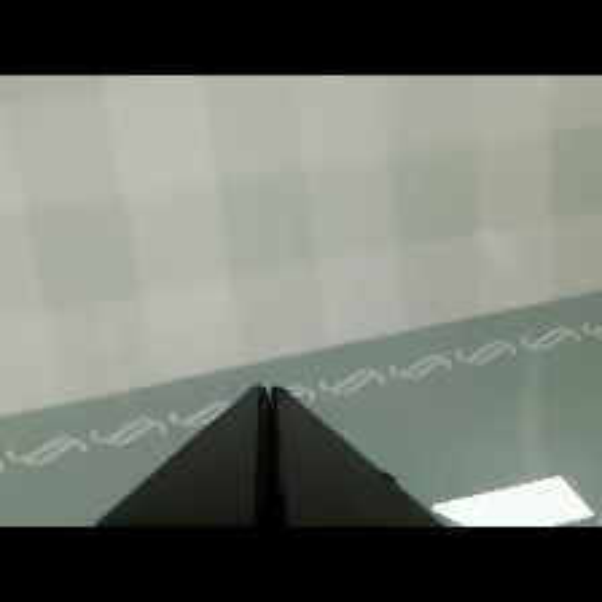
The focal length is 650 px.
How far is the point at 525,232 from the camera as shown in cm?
31.5

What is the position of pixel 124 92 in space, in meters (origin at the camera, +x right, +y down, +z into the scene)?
(-0.063, -0.088, 0.260)

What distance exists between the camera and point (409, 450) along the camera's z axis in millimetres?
322

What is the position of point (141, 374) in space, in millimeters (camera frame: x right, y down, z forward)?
(-61, 28, 285)

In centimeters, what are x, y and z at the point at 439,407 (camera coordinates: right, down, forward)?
(7.9, 4.8, 32.1)

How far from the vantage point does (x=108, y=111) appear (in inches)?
10.26

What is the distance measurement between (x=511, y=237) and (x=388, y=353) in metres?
0.083

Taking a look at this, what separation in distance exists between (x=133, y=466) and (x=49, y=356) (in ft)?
0.203

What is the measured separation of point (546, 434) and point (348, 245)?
15.1cm

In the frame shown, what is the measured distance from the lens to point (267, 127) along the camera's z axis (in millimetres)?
276

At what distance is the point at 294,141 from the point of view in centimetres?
28.0

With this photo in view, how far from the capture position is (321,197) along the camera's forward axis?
28.8 cm

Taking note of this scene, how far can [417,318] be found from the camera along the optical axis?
1.018 ft

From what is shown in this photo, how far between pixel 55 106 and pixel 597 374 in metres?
0.293

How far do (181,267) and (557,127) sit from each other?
0.190 meters

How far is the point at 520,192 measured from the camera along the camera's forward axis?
1.017 feet

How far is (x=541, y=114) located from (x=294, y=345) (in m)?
0.160

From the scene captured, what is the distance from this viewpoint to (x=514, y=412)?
0.332 metres
